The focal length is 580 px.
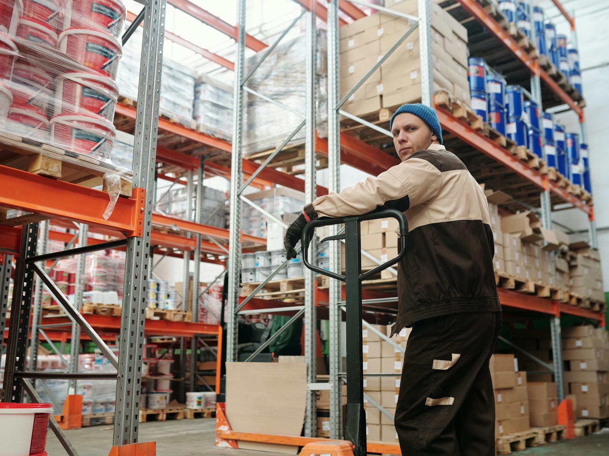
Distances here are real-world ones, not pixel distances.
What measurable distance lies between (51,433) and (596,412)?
7268 millimetres

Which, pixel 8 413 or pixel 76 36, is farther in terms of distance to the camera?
pixel 76 36

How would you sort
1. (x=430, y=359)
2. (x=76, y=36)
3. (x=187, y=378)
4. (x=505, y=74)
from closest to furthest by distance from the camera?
1. (x=430, y=359)
2. (x=76, y=36)
3. (x=505, y=74)
4. (x=187, y=378)

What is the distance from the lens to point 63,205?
2.92 meters

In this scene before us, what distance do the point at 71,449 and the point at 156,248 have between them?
31.1 ft

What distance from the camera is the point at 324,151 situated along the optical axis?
656cm

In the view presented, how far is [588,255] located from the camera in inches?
378

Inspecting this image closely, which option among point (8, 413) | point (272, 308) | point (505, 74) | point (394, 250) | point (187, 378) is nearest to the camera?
point (8, 413)

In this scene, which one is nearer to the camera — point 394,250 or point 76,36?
point 76,36

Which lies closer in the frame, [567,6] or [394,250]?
[394,250]

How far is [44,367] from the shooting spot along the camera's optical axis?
31.1 feet

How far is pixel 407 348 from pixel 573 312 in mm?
7833

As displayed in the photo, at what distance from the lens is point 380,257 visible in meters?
5.76

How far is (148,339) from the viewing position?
12504 millimetres

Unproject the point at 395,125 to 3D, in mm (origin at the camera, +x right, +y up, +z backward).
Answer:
(421, 474, -2686)

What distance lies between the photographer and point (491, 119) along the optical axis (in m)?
7.45

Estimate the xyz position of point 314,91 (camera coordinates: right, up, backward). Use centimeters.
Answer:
(10, 147, -628)

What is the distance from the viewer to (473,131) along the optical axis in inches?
259

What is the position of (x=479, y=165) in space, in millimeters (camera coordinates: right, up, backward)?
(2441, 874, -8087)

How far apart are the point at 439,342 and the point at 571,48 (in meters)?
11.2

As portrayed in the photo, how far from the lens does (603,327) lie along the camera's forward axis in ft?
33.5

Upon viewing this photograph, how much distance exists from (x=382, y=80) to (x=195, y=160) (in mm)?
5005

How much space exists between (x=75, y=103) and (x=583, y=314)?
8973 millimetres
